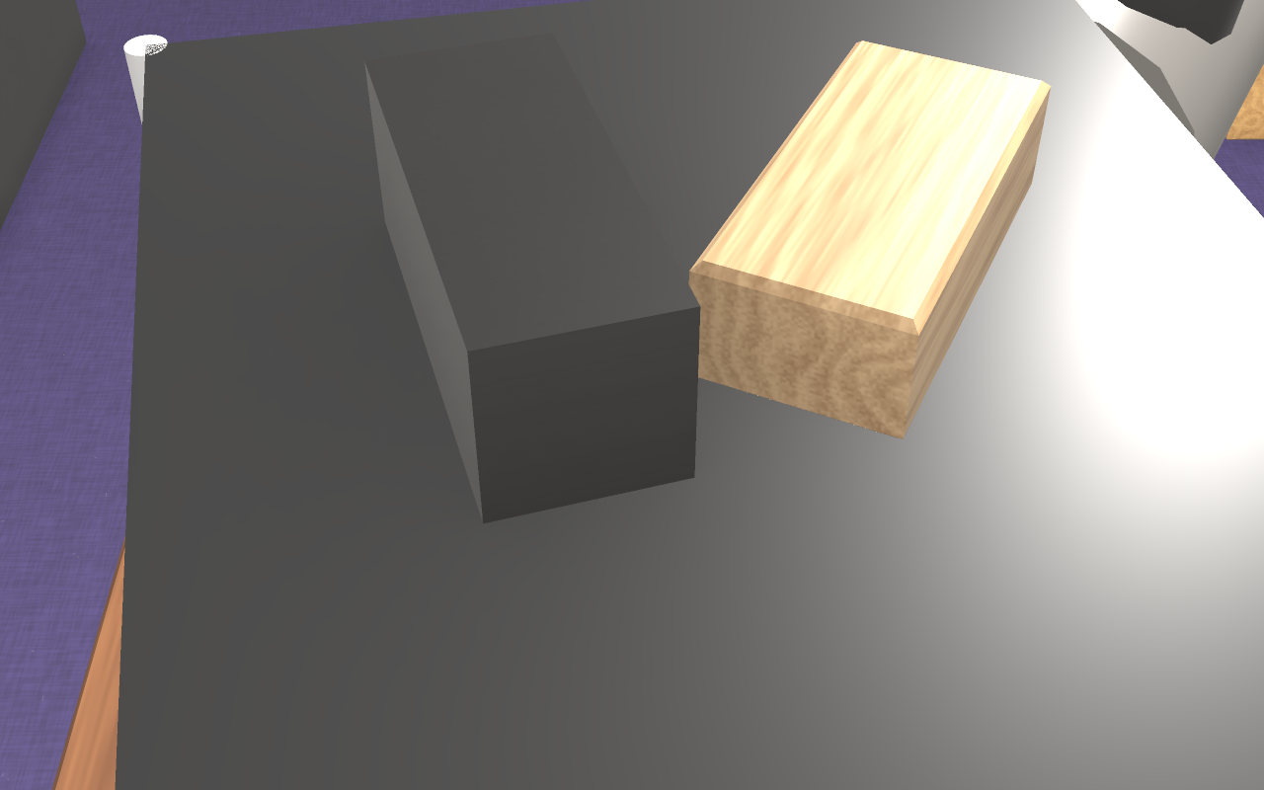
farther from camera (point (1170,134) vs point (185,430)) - Point (1170,134)
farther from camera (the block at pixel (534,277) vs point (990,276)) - Point (990,276)
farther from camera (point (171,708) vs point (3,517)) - Point (3,517)
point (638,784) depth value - 19 cm
